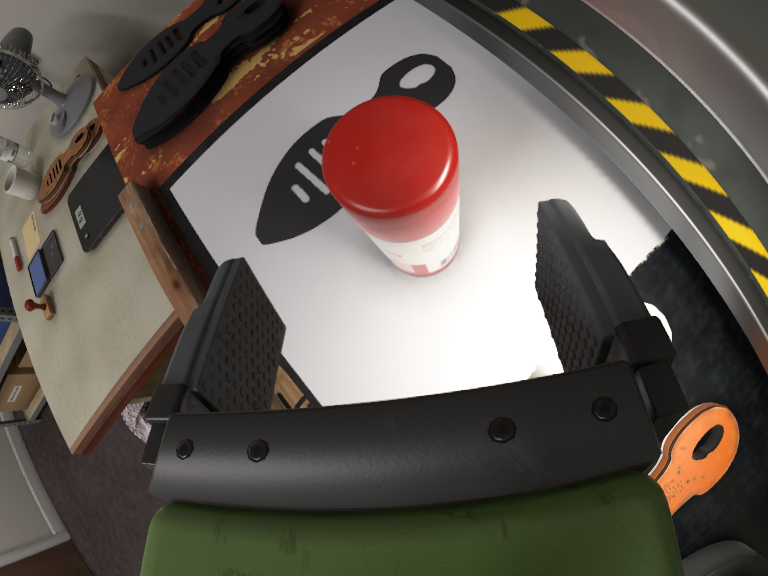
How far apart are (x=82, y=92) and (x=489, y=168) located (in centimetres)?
112.1

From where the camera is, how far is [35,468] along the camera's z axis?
158.4 cm

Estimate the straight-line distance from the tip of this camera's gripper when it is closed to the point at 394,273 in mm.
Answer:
211

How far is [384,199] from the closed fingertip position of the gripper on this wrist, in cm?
4.9

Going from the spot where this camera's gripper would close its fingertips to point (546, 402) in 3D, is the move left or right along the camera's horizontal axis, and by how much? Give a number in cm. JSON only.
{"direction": "right", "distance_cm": 2.3}

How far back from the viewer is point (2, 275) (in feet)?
3.62

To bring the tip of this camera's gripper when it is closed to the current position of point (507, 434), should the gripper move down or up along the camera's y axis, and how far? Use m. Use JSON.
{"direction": "down", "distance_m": 0.029}

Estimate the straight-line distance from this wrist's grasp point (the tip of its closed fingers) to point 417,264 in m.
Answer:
0.15

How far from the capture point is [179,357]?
0.319 feet

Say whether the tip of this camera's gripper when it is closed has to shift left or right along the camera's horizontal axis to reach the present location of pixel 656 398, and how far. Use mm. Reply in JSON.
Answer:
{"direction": "right", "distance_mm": 48}

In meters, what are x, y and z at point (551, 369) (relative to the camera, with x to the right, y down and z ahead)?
(0.140, 0.068, 0.306)

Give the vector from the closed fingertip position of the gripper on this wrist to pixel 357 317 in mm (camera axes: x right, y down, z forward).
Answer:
(-27, 31, 212)

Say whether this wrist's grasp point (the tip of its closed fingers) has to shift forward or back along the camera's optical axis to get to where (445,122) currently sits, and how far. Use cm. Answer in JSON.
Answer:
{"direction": "forward", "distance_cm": 3.6}

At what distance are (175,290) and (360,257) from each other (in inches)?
8.03

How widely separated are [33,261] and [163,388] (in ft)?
3.56

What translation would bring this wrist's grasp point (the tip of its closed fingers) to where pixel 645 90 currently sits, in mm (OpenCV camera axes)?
(150, -111, 45)

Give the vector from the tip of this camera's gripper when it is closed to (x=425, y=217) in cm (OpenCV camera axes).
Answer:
(1.5, -2.7, 4.8)

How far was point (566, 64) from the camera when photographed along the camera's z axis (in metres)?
0.22

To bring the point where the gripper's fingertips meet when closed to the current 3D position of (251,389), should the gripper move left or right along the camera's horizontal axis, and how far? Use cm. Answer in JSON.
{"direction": "left", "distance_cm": 4.5}

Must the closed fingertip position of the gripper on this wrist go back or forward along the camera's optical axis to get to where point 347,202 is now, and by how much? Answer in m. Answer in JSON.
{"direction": "forward", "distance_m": 0.040}
